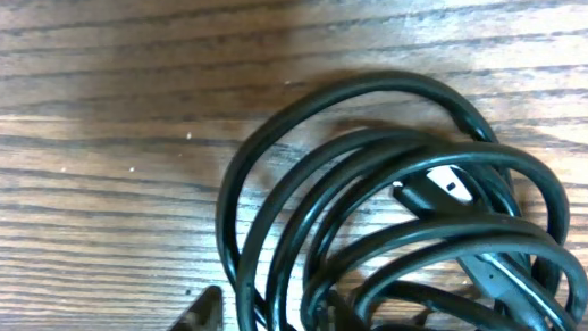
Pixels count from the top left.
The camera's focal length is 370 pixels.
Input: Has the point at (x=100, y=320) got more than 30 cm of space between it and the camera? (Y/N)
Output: N.
